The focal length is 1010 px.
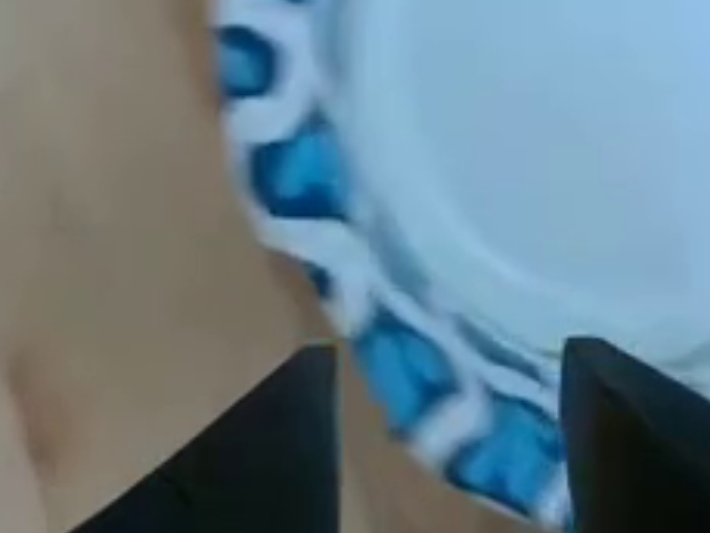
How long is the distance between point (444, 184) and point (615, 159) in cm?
4.1

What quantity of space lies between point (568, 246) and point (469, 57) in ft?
0.14

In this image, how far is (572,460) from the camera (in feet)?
0.34

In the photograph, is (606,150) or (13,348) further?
(606,150)

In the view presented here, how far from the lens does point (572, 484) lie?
0.337 ft

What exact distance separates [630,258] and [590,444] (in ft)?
0.40

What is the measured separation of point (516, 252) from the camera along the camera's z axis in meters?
0.20

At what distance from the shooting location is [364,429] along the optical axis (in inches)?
8.11

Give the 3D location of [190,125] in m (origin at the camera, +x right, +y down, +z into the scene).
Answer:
(-0.031, -0.027, 0.189)

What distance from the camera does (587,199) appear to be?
0.687 feet

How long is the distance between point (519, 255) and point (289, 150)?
70 millimetres

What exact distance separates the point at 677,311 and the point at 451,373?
0.223 ft

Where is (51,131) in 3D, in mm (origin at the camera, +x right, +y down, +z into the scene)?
(-55, -25, 182)

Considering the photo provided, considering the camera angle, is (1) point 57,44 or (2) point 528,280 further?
(2) point 528,280

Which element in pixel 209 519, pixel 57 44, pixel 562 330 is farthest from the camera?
pixel 562 330

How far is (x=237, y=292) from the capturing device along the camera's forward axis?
196 millimetres

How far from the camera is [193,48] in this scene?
18.7 centimetres

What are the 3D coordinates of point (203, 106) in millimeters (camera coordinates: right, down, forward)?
(-29, -30, 189)

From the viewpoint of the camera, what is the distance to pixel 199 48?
0.19 meters

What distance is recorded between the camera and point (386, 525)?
0.21m

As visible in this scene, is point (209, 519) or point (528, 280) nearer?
point (209, 519)

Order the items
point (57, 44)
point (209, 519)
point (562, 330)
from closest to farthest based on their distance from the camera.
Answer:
point (209, 519), point (57, 44), point (562, 330)
